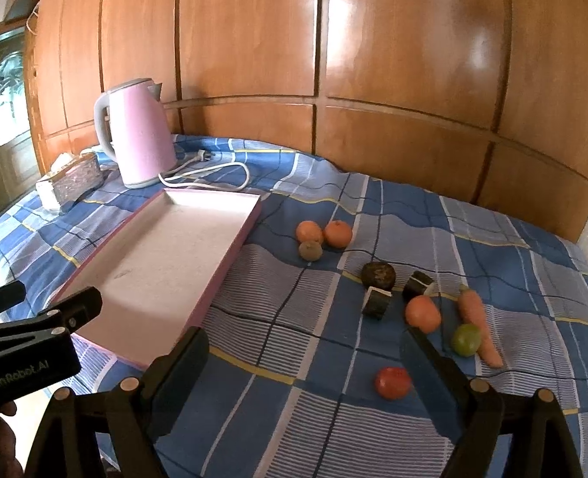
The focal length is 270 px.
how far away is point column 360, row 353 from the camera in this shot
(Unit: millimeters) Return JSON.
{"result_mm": 221}
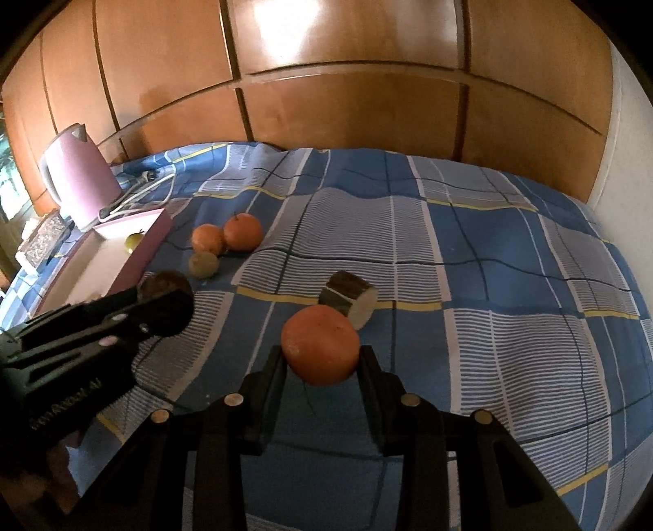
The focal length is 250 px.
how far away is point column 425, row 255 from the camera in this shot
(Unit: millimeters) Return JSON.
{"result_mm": 213}
